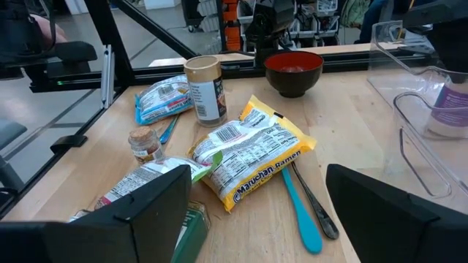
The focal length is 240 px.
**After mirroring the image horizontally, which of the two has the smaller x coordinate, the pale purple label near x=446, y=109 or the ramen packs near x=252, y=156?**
The pale purple label

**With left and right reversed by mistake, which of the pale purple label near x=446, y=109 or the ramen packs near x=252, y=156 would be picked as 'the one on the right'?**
The ramen packs

